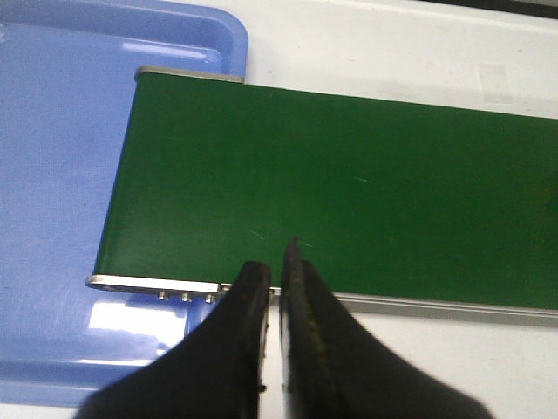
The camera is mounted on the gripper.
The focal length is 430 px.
**Question:** Of the surface at (103,58) and the surface at (64,243), which has the smaller depth? Tell me briefly.
**Answer:** I'd say the surface at (64,243).

**Question:** Camera distance of the blue tray at pixel (52,156)? Tell me briefly. Don't guess: give "None" if it isn't shown.
**Answer:** Looks like 0.354 meters.

